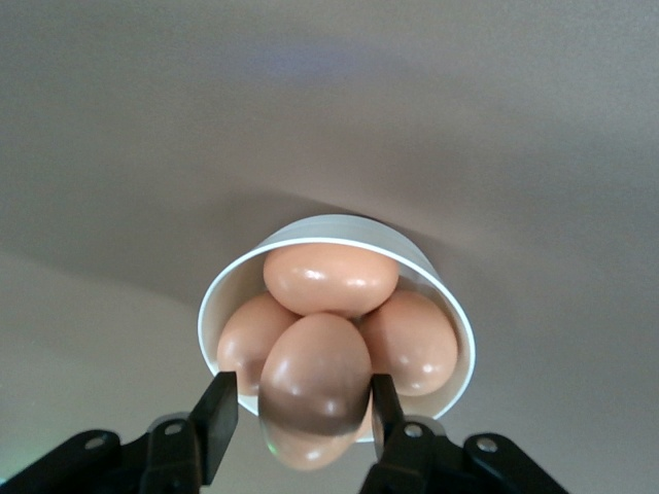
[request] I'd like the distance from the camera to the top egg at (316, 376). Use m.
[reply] It's roughly 0.140 meters from the lens.
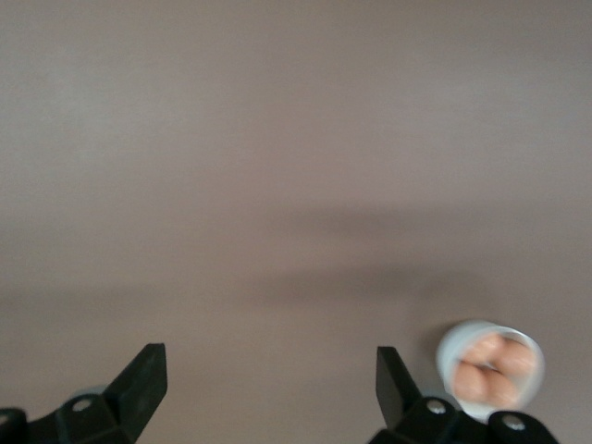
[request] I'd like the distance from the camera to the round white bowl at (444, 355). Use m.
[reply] It's roughly 0.444 meters from the lens.
